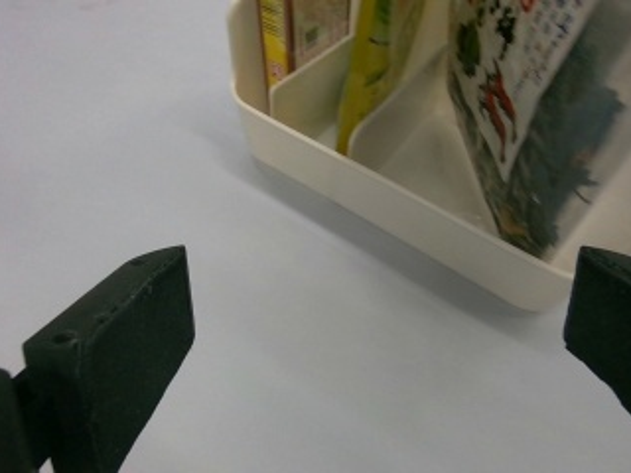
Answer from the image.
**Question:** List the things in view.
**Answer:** There is a cream container, a yellow and brown box, a yellow packet, a printed clear bag with dark contents, and two dark gripper fingers.

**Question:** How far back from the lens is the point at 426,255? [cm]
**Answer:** 23.8 centimeters.

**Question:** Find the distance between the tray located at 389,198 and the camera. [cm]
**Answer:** 21.8 centimeters.

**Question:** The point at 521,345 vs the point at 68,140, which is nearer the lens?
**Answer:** The point at 521,345.

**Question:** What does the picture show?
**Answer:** A cream-coloured divided container holding a few packages sits on a pale surface, with dark gripper fingers at the left and right edges.

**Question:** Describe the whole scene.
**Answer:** A gripper's two dark fingers are open over a plain, pale surface. Beyond them is an off-white container with dividers, partly cut off by the top and right of the photo. It holds a small box, a yellow packet and a see-through printed bag with dark, leafy-looking contents.

